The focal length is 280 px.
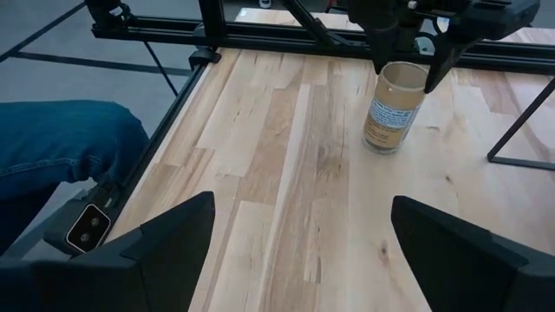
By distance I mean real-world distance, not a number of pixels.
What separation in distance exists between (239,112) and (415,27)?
13.78 inches

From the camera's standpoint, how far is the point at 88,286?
4.5 cm

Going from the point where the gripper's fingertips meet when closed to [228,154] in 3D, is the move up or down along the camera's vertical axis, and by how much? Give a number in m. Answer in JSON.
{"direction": "up", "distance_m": 0.024}

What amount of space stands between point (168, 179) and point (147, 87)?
62.08 inches

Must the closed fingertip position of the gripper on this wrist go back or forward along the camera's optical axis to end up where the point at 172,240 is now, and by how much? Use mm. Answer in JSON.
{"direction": "back", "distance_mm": 37}

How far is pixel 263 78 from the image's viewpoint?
0.512m

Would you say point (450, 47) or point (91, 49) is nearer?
point (450, 47)

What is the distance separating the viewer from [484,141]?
1.342ft

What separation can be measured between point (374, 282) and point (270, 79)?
0.369 m

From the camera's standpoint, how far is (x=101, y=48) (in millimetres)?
2013

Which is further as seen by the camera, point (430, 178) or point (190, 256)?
point (430, 178)

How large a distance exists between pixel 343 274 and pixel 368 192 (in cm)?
11.0

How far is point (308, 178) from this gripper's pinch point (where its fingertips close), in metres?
0.264

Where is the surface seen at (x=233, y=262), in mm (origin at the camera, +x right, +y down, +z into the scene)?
(-49, 112, 303)

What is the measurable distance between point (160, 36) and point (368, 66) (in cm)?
43.3

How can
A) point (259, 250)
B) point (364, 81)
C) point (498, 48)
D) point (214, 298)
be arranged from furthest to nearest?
point (498, 48) > point (364, 81) > point (259, 250) > point (214, 298)

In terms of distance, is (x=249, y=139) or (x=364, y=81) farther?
(x=364, y=81)

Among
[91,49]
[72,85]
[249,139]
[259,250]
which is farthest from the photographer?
[91,49]

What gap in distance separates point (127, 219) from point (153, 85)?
5.282 ft

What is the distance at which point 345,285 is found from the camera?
0.286m

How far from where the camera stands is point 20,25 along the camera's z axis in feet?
7.265

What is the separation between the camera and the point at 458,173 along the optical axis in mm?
372

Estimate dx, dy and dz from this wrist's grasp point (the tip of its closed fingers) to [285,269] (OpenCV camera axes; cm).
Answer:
(-0.3, 9.9, 18.8)

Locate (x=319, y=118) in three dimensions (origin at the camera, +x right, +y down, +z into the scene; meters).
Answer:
(0.064, -0.064, 0.444)

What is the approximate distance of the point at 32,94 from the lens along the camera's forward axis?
169.5 cm

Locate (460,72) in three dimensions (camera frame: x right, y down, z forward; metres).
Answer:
(0.338, -0.161, 0.519)

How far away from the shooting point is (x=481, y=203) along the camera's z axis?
1.127ft
